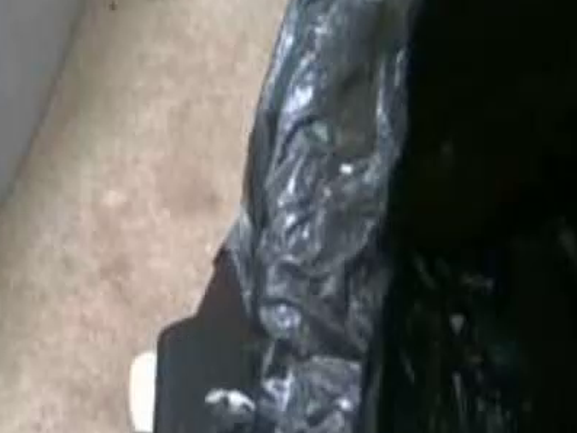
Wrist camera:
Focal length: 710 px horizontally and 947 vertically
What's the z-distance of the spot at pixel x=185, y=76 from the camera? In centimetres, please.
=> 69.4 cm.
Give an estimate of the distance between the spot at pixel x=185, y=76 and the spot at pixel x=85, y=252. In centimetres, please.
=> It's about 18.5 cm.
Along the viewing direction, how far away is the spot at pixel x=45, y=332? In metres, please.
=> Somewhere near 0.531 m.
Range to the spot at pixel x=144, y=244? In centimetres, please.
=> About 57.6 cm.
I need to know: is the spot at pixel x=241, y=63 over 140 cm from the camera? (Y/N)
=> N
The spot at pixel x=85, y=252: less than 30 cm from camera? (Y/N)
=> N
